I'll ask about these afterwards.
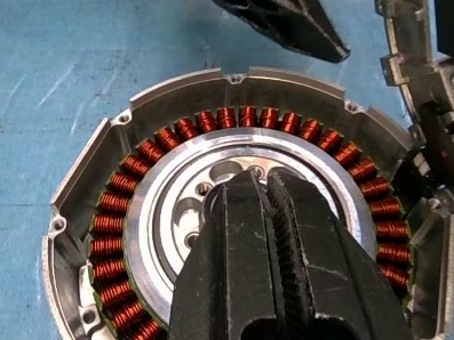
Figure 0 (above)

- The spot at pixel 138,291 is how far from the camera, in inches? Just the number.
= 4.2
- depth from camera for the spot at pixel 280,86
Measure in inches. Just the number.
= 5.2
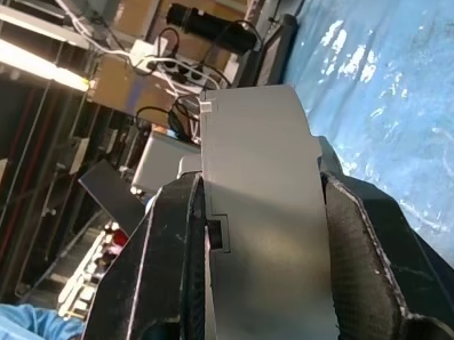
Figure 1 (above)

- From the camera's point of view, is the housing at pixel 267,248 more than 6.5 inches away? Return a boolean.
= False
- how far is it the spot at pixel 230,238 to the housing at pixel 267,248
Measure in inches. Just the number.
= 0.3
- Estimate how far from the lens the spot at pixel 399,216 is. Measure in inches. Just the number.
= 3.0
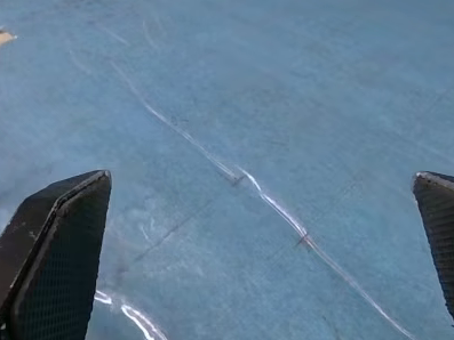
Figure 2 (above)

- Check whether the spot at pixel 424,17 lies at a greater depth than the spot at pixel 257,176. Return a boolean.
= True
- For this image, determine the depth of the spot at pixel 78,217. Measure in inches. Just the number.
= 3.2
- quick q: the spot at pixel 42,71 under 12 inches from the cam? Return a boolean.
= True
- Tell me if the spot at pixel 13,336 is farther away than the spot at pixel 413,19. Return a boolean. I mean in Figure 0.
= True
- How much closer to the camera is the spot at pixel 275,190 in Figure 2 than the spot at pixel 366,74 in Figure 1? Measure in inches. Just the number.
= 7.9
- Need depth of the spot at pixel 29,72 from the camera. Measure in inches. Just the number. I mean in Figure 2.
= 9.2
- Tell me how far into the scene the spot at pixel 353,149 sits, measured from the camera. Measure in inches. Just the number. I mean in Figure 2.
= 7.7
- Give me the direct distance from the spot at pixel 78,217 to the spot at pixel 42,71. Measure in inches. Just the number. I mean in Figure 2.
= 7.1
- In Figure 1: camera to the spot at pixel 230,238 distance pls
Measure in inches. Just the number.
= 3.5
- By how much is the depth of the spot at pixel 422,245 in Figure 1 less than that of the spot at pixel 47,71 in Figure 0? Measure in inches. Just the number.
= 4.6
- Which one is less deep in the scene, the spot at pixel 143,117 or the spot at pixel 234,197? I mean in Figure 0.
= spot at pixel 234,197
